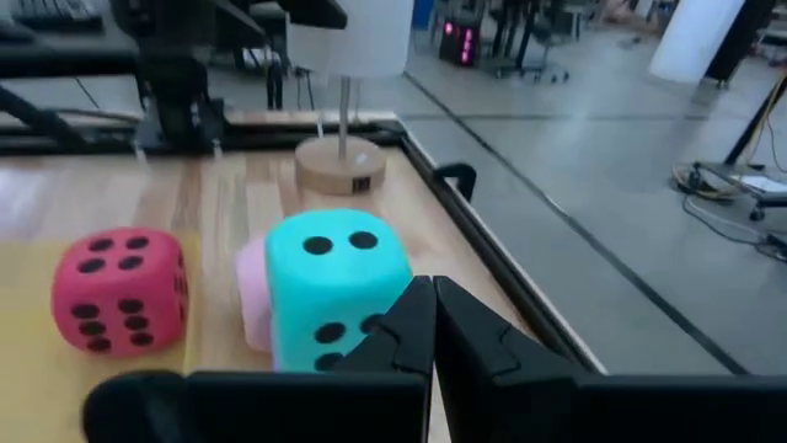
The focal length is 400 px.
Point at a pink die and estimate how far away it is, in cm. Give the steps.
Location: (250, 262)
Edge pixels: (249, 244), (259, 350)
Apparent size = √((259 − 249)² + (350 − 244)²) = 106 px
True size ≈ 9.0 cm
Distance from the camera = focal length × true size / apparent size = 400 × 9.0 / 106 = 34.0 cm
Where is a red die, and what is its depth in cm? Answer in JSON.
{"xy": [118, 287], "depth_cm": 29.1}
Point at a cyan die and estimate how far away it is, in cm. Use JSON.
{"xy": [340, 275], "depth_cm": 21.1}
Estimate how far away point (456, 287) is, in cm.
9.8
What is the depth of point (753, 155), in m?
3.059
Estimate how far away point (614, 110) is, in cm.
391.1
